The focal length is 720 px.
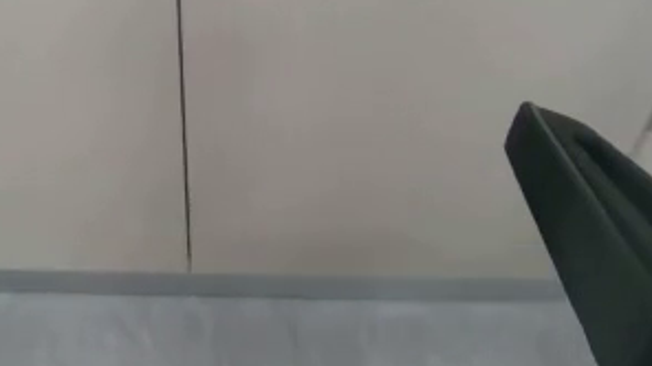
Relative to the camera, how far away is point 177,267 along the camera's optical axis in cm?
74.4

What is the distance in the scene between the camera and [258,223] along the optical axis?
710 millimetres

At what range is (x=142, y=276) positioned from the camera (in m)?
0.783

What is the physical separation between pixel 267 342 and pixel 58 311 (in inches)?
9.43

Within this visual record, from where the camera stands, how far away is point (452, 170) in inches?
26.96

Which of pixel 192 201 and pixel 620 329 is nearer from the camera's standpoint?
pixel 620 329

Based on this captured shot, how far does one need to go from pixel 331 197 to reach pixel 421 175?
0.277 ft

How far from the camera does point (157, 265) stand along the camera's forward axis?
73.7cm

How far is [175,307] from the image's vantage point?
80.7 centimetres

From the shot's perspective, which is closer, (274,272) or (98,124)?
(98,124)

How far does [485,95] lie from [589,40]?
0.086 m

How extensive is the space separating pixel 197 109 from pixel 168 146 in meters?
0.050

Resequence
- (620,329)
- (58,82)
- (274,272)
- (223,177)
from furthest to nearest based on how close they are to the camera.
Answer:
(274,272), (223,177), (58,82), (620,329)

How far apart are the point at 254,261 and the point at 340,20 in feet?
0.974

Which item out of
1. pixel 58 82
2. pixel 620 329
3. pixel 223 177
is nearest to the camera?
pixel 620 329

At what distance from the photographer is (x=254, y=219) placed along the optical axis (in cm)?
70.4

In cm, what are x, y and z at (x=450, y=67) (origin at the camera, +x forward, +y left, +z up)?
(59.9, -9.5, 9.3)

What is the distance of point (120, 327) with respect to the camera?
779 mm

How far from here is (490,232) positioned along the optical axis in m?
0.755

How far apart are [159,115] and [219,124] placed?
5.2cm

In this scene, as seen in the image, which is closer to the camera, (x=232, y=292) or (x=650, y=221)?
(x=650, y=221)

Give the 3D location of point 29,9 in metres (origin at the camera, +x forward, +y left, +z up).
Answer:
(0.509, 0.224, 0.131)

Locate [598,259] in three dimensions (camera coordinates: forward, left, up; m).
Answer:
(0.110, -0.037, -0.011)
